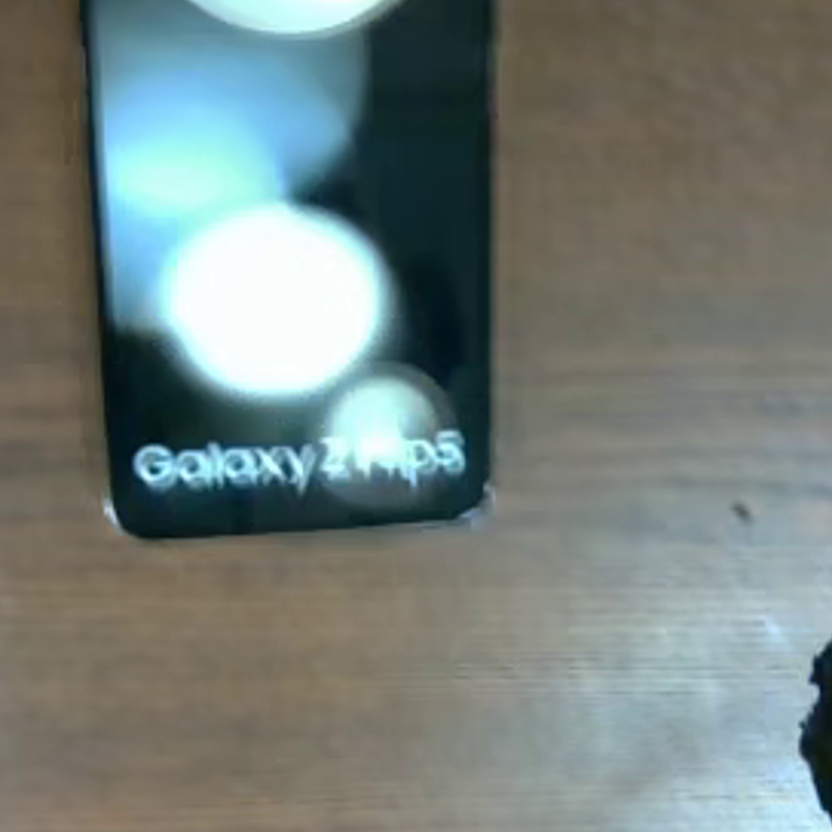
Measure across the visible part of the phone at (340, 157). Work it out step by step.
Actual size ≈ 7.0 cm
Opposite edges: (93, 157), (490, 157)
Size in pixels = 490 - 93 = 397 px
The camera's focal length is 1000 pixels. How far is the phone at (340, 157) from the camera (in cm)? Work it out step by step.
Depth = focal length × actual size / size in pixels = 1000 × 7.0 / 397 = 17.6 cm
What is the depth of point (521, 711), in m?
0.204
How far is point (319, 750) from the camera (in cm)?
20.0
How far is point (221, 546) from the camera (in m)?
0.191
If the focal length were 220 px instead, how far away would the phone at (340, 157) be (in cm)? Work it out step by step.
Depth = focal length × actual size / size in pixels = 220 × 7.0 / 397 = 3.9 cm
